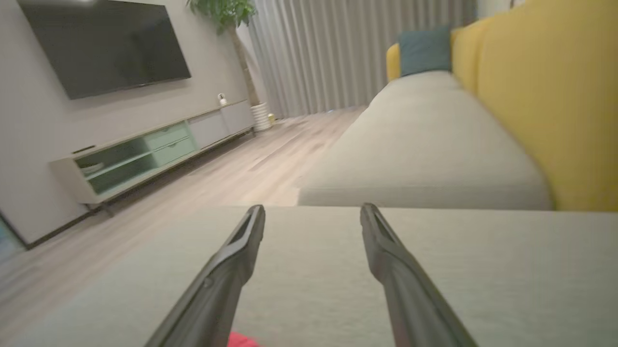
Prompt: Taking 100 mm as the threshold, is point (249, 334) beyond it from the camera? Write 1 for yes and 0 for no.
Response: 1

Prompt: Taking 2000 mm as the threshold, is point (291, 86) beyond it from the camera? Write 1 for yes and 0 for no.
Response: 1

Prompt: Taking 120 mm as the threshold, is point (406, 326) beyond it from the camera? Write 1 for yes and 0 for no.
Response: 0

